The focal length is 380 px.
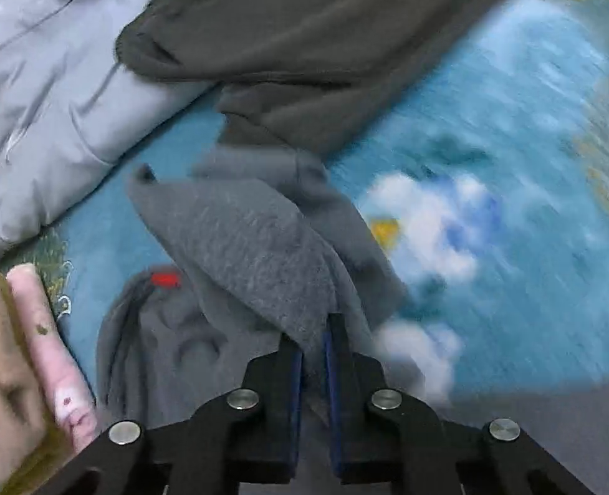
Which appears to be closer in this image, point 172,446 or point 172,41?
point 172,446

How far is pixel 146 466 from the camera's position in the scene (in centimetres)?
6.4

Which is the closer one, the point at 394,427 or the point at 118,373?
the point at 394,427

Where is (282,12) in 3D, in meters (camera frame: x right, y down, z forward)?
(-0.019, -0.195, 0.277)

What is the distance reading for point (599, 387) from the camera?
5.70 inches

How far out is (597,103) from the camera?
0.575 feet

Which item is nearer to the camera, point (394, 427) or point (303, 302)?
point (394, 427)

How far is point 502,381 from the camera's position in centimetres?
17.4

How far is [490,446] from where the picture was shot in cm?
6.3

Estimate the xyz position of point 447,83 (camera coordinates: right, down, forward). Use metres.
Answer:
(0.098, -0.111, 0.232)

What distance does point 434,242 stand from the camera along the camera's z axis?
214 mm

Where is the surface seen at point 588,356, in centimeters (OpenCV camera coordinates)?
(14.6, 5.9, 15.3)

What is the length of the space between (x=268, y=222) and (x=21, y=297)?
0.393 metres

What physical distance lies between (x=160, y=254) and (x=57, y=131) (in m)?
0.256

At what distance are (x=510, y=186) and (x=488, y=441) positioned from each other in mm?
172

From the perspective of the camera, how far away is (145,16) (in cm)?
33.1

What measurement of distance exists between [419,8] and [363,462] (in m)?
0.284

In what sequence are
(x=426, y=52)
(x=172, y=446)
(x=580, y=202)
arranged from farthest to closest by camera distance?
(x=426, y=52), (x=580, y=202), (x=172, y=446)

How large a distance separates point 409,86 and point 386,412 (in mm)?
229

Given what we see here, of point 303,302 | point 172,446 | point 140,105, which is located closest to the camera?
point 172,446

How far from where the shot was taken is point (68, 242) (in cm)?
42.2

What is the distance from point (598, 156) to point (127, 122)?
417 mm

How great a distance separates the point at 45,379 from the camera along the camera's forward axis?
11.63 inches
